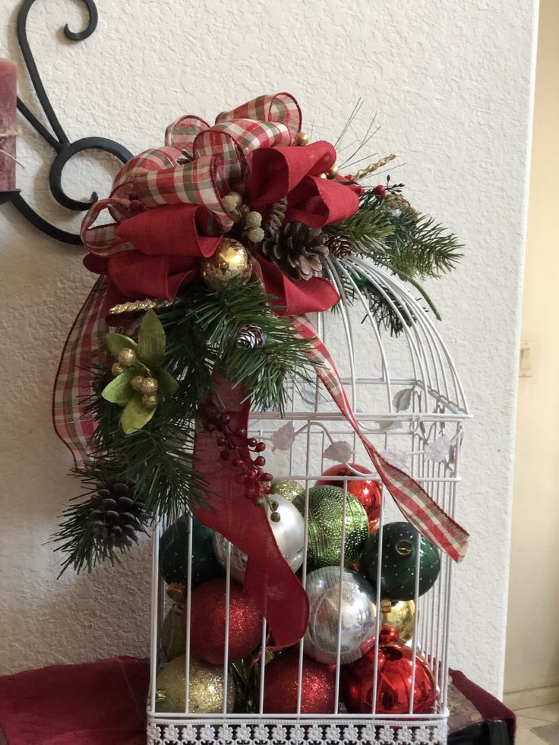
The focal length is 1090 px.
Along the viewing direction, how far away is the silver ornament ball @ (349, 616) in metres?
0.879 metres.

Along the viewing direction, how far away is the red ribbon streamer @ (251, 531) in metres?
0.834 metres.

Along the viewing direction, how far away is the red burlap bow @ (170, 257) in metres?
0.807 metres.

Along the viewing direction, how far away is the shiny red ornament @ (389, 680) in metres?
0.897 metres.

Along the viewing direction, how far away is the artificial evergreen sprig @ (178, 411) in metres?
0.812 metres.

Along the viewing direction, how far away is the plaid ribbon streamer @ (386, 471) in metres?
0.835 metres.

